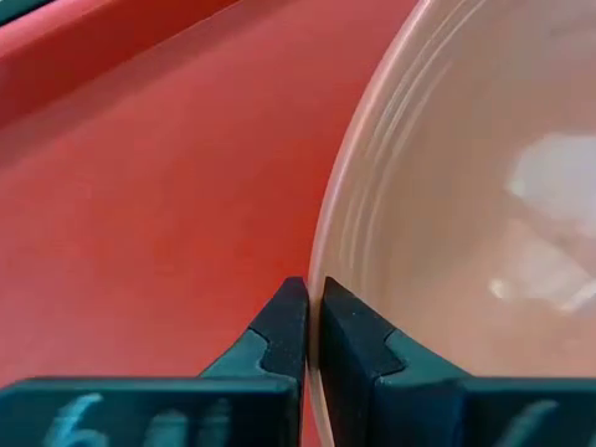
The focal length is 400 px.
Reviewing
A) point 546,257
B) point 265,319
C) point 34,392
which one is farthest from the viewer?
point 546,257

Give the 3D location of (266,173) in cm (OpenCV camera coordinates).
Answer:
(-1.4, -2.2, 17.9)

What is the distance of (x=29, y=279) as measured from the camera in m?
0.151

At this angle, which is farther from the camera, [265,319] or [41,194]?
[41,194]

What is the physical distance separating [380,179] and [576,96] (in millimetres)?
67

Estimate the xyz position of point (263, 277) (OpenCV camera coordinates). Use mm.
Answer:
(-15, 24, 178)

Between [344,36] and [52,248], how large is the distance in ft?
0.521

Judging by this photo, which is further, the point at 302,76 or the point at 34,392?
the point at 302,76

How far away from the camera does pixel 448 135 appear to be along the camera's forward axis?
11.5 centimetres

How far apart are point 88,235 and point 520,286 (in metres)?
0.160

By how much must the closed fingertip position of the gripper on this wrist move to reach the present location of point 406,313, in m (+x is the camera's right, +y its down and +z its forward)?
(0.029, 0.007, 0.014)

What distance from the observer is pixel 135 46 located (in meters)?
0.160

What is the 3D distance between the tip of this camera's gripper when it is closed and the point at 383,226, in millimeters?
28

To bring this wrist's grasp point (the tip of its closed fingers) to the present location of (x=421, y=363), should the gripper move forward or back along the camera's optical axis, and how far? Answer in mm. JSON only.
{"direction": "back", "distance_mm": 47}

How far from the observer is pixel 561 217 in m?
0.132

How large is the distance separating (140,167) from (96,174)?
0.70 inches

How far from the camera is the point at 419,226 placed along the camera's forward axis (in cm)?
12.0

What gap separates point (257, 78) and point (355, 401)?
14.8 centimetres

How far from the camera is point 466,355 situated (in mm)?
133

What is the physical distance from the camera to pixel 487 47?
0.108 metres

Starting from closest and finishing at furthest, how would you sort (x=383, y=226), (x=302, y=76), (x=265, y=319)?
1. (x=265, y=319)
2. (x=383, y=226)
3. (x=302, y=76)

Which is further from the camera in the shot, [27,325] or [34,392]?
[27,325]

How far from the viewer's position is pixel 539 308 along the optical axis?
0.449 feet

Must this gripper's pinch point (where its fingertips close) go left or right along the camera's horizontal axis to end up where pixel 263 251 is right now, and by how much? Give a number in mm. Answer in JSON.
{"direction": "left", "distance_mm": 19}

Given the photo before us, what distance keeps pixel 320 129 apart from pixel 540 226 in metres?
0.097

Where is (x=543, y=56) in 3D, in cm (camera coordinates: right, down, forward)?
(6.8, -4.6, 11.5)

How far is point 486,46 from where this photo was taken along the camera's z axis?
0.108 metres
